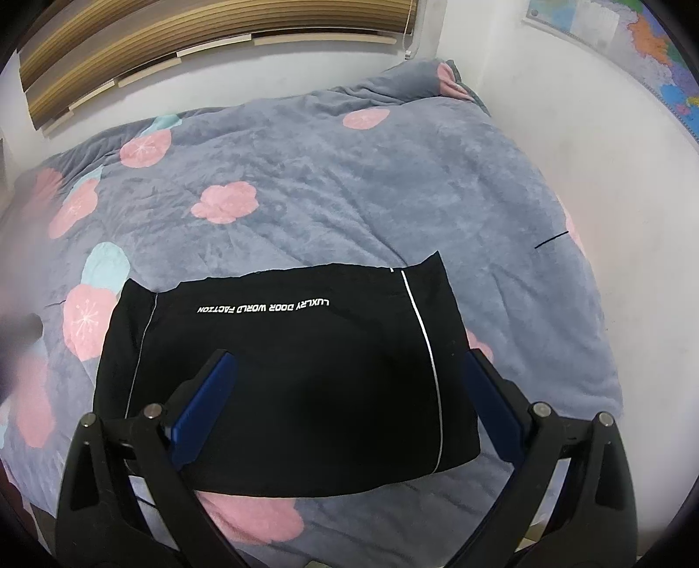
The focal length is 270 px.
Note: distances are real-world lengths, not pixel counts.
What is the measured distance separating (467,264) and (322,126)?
1.574 ft

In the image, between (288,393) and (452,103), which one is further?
(452,103)

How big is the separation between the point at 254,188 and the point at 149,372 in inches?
15.54

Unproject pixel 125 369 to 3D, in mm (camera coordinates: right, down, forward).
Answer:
(-318, 128, 271)

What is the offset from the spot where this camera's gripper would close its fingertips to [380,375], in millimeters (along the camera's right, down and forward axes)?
(38, 76, 174)

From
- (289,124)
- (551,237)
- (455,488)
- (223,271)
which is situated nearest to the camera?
(455,488)

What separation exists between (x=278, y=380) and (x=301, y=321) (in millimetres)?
79

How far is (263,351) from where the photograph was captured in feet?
0.98

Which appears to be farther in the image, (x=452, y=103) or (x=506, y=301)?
(x=452, y=103)

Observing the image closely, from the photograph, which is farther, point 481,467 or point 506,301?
point 506,301

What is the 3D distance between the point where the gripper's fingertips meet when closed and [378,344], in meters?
0.20

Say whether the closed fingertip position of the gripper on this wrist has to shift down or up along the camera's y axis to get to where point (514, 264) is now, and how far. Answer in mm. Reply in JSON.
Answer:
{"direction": "up", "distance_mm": 61}

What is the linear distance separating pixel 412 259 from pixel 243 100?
73.8 cm

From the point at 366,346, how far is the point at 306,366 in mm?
78

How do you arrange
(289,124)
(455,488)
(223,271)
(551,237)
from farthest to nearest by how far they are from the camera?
1. (289,124)
2. (223,271)
3. (551,237)
4. (455,488)

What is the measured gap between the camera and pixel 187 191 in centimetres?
50.5

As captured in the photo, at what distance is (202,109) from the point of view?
63.9cm

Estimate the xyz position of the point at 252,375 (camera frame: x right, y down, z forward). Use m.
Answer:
(-0.110, 0.110, 0.286)

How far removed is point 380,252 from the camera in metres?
0.43

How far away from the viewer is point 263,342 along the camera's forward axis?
304mm

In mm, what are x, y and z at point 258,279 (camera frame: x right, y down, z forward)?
(-124, -1, 365)

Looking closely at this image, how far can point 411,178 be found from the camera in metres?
0.45

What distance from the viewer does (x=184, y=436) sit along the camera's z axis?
65mm

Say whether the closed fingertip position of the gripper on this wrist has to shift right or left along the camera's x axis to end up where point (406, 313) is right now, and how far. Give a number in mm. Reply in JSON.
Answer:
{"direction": "right", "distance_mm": 76}

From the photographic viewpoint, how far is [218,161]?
54.7cm

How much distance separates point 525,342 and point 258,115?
79.2 cm

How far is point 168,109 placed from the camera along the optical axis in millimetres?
603
